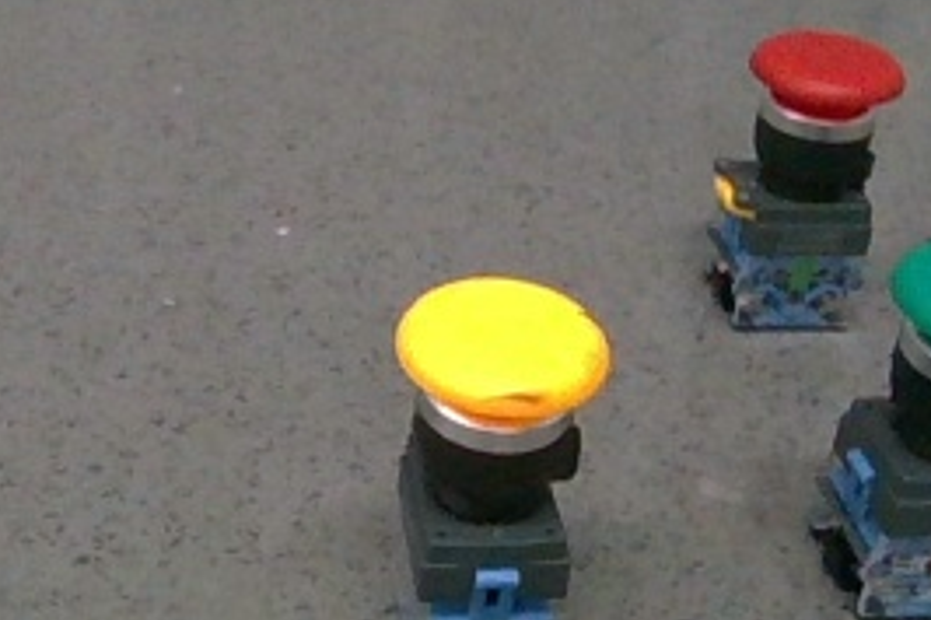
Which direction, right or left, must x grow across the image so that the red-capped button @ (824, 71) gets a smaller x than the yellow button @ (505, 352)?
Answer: left
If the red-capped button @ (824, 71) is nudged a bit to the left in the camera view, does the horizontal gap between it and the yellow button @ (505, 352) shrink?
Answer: yes
